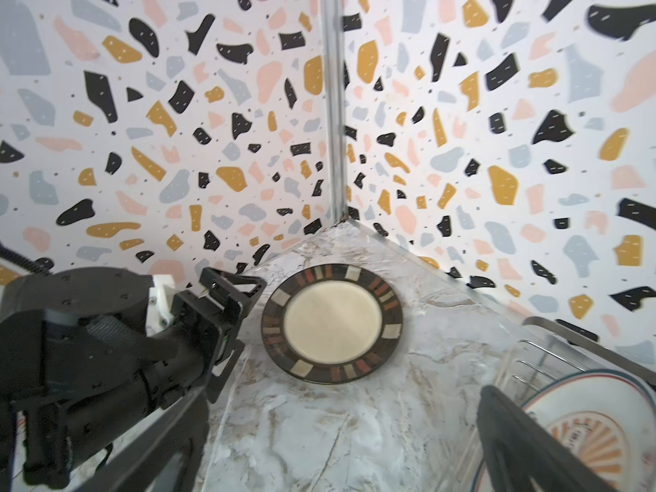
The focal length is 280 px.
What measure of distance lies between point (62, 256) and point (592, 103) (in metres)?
0.740

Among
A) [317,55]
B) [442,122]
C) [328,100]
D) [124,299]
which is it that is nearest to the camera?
[124,299]

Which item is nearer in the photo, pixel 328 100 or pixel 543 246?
pixel 543 246

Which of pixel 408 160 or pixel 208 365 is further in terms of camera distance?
pixel 408 160

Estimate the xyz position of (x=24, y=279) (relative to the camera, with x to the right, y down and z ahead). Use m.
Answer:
(-0.181, 0.019, 0.177)

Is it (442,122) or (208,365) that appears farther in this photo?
(442,122)

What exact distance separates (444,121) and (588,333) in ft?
1.239

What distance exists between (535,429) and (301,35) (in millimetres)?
624

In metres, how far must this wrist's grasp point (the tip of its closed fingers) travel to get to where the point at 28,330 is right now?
0.181

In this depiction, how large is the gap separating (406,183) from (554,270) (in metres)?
0.285

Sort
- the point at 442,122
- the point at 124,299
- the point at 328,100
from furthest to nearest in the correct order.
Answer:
the point at 328,100
the point at 442,122
the point at 124,299

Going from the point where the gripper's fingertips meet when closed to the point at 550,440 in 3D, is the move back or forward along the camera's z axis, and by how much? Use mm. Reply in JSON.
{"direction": "back", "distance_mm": 29}

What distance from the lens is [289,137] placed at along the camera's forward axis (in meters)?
0.589

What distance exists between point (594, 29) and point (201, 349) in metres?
0.517

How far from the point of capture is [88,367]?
0.178 metres

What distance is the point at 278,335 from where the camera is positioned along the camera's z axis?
1.369 ft

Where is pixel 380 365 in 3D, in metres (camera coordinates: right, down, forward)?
(0.071, 0.149, 0.363)

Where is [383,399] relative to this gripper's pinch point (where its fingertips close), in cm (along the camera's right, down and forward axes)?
(6.9, 13.8, 26.2)

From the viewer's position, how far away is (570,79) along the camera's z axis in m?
0.309

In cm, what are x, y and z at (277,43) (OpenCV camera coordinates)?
(-9.0, -34.3, 50.2)

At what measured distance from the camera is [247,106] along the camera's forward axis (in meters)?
0.517

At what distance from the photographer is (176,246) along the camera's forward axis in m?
0.537

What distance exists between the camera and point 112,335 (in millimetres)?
178

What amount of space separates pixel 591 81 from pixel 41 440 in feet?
1.900

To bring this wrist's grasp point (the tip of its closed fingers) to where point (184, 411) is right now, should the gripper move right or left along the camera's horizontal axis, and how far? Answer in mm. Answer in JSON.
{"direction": "left", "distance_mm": 46}

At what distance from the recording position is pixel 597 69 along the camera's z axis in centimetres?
28.9

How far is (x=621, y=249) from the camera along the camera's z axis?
0.328m
